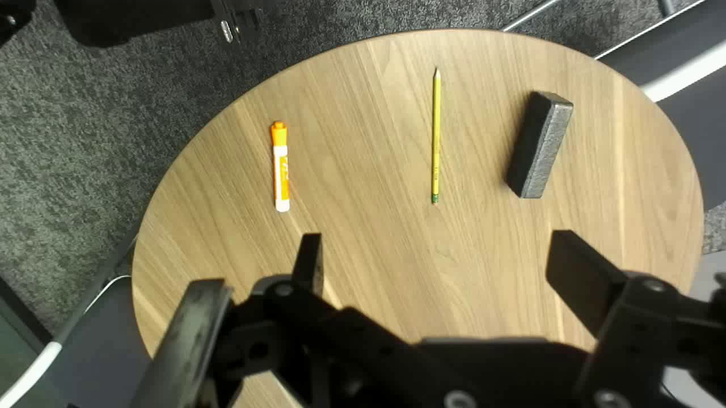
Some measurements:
Q1. Pixel (x=406, y=315) closer than 200 cm to the lens? (yes/no)
A1. Yes

Q2. Pixel (x=489, y=24) closer than 170 cm to the lens? (yes/no)
A2. Yes

Q3. Pixel (x=163, y=146) closer than 200 cm to the lens? (yes/no)
A3. Yes

Q4. Pixel (x=708, y=35) closer than 40 cm to the lens? (yes/no)
A4. No

Q5. Pixel (x=312, y=135) closer than 98 cm to the lens? (yes/no)
A5. Yes

